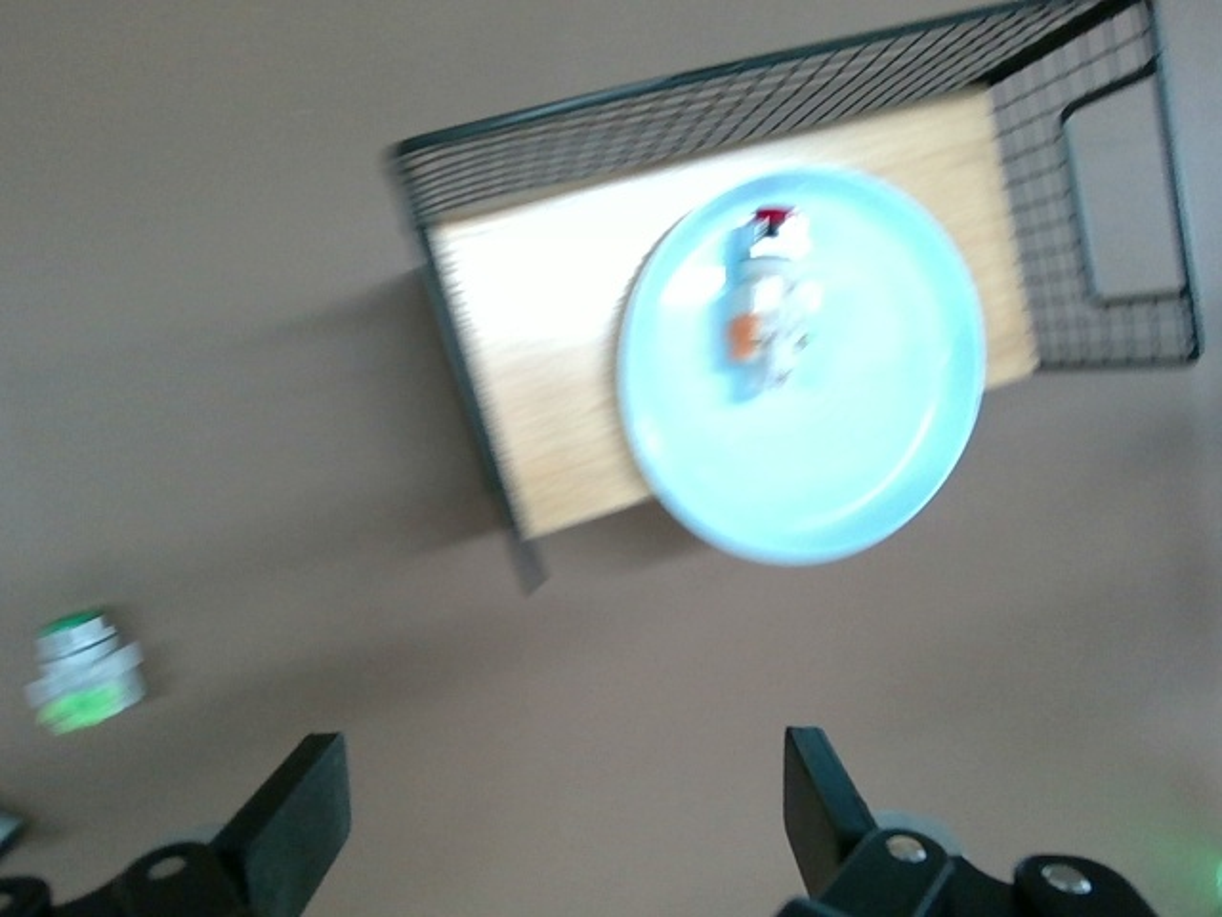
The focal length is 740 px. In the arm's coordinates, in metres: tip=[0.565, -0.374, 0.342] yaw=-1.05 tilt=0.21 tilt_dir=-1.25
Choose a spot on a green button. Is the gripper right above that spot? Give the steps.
Green button: at (83, 673)
Spot straight below the gripper: (495, 494)
Gap right in the image ≈ -0.250 m
Gap up in the image ≈ -0.090 m
Image right, in the arm's axes = (cos(yaw), sin(yaw)) = (cos(-1.05), sin(-1.05)) = (0.498, -0.867)
Image up, in the arm's axes = (-sin(yaw), cos(yaw)) = (0.867, 0.498)
Move = gap right · image right + gap up · image up = -0.250 · (0.498, -0.867) + (-0.090) · (0.867, 0.498) = (-0.203, 0.172) m
Goal = tip + move = (0.565, -0.374) + (-0.203, 0.172) = (0.362, -0.202) m
Length of the move = √((-0.203)² + 0.172²) = 0.266 m
Lined up (within 0.02 m)? 0.266 ≥ 0.02, so no
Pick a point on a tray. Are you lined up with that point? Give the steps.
Tray: at (545, 323)
Spot straight below the gripper: (495, 494)
Gap right in the image ≈ 0.019 m
Gap up in the image ≈ 0.106 m
Image right, in the arm's axes = (cos(yaw), sin(yaw)) = (cos(-1.05), sin(-1.05)) = (0.498, -0.867)
Image up, in the arm's axes = (-sin(yaw), cos(yaw)) = (0.867, 0.498)
Move = gap right · image right + gap up · image up = 0.019 · (0.498, -0.867) + 0.106 · (0.867, 0.498) = (0.101, 0.036) m
Goal = tip + move = (0.565, -0.374) + (0.101, 0.036) = (0.666, -0.338) m
Length of the move = √(0.101² + 0.036²) = 0.107 m
Lined up (within 0.02 m)? 0.107 ≥ 0.02, so no
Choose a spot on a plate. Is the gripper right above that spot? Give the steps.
Plate: at (869, 432)
Spot straight below the gripper: (495, 494)
Gap right in the image ≈ 0.185 m
Gap up in the image ≈ 0.049 m
Image right, in the arm's axes = (cos(yaw), sin(yaw)) = (cos(-1.05), sin(-1.05)) = (0.498, -0.867)
Image up, in the arm's axes = (-sin(yaw), cos(yaw)) = (0.867, 0.498)
Move = gap right · image right + gap up · image up = 0.185 · (0.498, -0.867) + 0.049 · (0.867, 0.498) = (0.135, -0.136) m
Goal = tip + move = (0.565, -0.374) + (0.135, -0.136) = (0.700, -0.510) m
Length of the move = √(0.135² + (-0.136)²) = 0.192 m
Lined up (within 0.02 m)? 0.192 ≥ 0.02, so no
